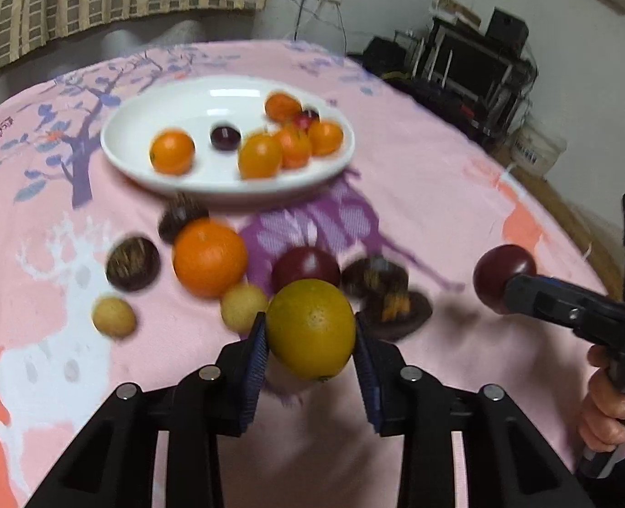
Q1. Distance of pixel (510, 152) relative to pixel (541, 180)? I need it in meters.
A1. Around 0.211m

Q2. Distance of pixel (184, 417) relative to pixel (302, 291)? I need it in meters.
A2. Around 0.065m

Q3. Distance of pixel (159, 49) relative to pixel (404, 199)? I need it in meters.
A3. Around 0.610m

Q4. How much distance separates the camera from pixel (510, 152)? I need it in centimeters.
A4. Around 107.7cm

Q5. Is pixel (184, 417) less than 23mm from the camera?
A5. No

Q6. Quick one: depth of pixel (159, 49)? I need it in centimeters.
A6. Around 43.0cm

